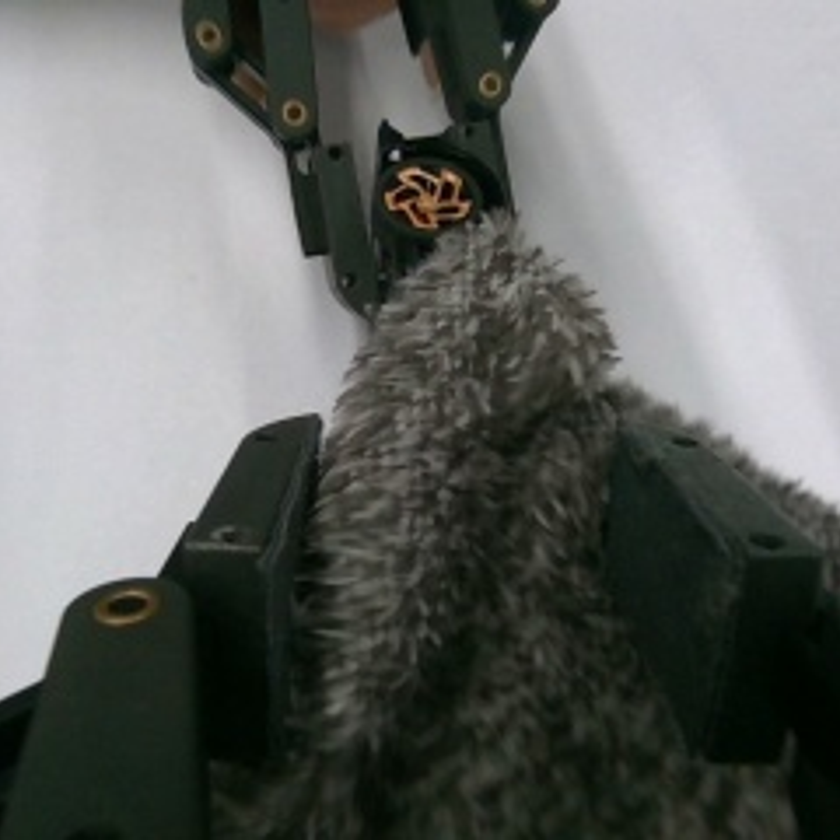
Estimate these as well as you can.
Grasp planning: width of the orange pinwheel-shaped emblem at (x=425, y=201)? 1.7 cm
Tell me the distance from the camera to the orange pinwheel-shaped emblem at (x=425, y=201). 15.5 cm
